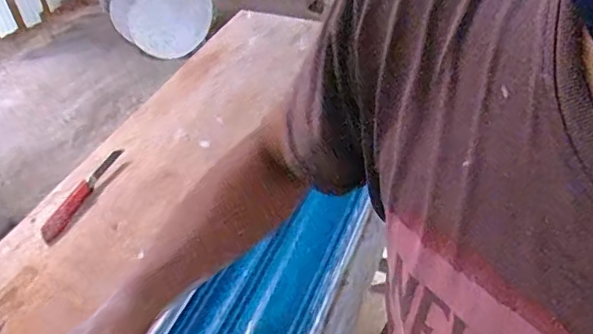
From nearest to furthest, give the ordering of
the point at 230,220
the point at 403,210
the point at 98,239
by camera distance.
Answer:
the point at 403,210 < the point at 230,220 < the point at 98,239

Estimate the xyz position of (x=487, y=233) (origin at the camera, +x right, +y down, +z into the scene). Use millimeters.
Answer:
(87, 30, 237)

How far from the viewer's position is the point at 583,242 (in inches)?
7.92

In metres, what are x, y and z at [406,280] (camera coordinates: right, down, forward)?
(0.063, 0.064, 0.297)

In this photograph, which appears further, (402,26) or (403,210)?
(403,210)

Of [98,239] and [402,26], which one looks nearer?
[402,26]

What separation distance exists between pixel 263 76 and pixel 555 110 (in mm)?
1085

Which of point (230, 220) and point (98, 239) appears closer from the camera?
point (230, 220)

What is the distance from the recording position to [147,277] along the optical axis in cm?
42.5

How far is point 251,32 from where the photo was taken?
54.57 inches

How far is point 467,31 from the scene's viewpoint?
0.231 metres

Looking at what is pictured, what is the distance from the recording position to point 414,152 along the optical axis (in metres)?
0.265

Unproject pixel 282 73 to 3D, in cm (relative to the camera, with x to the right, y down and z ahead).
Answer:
(-3.5, -22.5, 125.1)

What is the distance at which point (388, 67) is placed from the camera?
0.878 ft

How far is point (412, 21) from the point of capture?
25.0 cm

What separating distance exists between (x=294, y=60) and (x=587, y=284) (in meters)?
1.133

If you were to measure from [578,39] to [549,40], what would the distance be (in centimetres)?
1.1

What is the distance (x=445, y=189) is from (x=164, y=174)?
0.838m

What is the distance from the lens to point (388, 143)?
288mm

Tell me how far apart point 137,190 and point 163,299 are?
0.587m

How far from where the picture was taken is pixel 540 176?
20.8 cm

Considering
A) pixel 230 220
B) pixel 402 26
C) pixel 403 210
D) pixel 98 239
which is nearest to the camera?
pixel 402 26

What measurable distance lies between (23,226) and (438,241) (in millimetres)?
870
